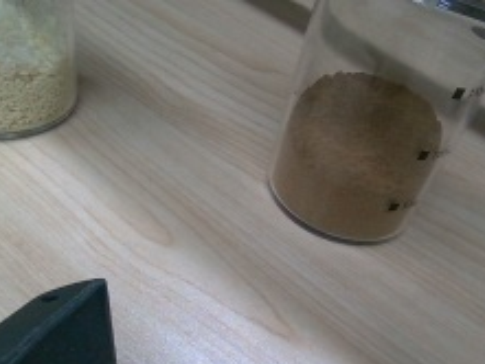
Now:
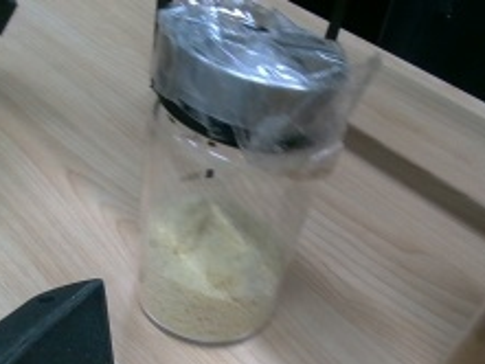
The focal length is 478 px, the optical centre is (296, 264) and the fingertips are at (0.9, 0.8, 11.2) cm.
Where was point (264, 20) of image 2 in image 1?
out of view
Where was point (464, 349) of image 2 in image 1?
[284, 140]
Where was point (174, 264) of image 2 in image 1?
out of view
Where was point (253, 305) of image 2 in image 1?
[19, 79]
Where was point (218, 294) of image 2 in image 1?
out of view
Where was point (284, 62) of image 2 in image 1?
out of view
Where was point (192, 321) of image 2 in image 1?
out of view
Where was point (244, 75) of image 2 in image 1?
out of view
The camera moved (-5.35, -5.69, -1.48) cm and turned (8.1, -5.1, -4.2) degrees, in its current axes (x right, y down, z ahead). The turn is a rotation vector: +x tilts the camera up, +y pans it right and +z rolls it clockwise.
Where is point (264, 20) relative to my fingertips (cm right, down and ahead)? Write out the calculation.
In image 1: out of view, so can't triangulate
Estimated depth ≈ 14.0 cm
Right of the camera = (x − centre x) × depth / focal length = (264 − 296) × 14.0 / 478 = -0.9 cm
Down from the camera = (y − centre y) × depth / focal length = (20 − 264) × 14.0 / 478 = -7.1 cm
Offset = (right, down, depth) − fingertips = (-0.9, -7.1, 14.0) − (0.9, 0.8, 11.2) = (-1.8, -7.9, 2.8) cm
Is that point where the fingertips would close? no
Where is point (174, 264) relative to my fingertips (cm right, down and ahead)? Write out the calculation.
In image 1: out of view, so can't triangulate
Estimated depth ≈ 16.3 cm
Right of the camera = (x − centre x) × depth / focal length = (174 − 296) × 16.3 / 478 = -4.2 cm
Down from the camera = (y − centre y) × depth / focal length = (264 − 264) × 16.3 / 478 = 0.0 cm
Offset = (right, down, depth) − fingertips = (-4.2, 0.0, 16.3) − (0.9, 0.8, 11.2) = (-5.1, -0.8, 5.1) cm
Is that point where the fingertips would close? no
